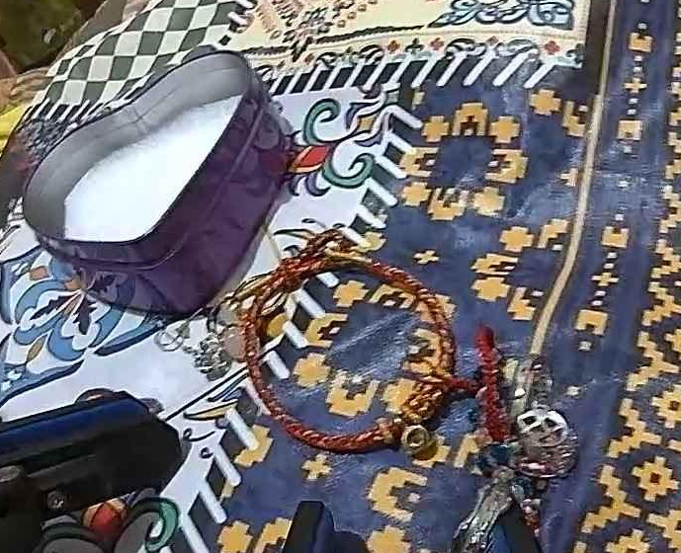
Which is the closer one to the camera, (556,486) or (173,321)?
(556,486)

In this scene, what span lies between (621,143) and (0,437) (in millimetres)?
194

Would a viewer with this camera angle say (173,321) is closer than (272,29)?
Yes

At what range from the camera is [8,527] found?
10.4 centimetres

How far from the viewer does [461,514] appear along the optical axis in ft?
0.399

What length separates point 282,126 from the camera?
21.8cm

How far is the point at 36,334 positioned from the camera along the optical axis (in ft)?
0.686

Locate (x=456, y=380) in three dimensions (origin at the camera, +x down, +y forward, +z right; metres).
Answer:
(0.025, 0.141, 0.027)

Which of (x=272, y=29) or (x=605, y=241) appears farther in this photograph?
(x=272, y=29)

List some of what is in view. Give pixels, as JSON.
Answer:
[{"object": "charm bracelet", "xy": [510, 471]}]

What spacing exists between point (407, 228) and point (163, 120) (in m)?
0.112

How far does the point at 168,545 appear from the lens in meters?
0.138

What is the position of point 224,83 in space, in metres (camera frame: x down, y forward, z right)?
(-0.075, 0.224, -0.045)

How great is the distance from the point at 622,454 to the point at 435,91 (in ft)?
0.441

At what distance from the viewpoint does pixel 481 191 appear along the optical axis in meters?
0.183

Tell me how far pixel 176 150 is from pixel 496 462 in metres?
0.156

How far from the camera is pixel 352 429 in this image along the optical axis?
0.468 feet

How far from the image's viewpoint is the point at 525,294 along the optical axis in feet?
0.495
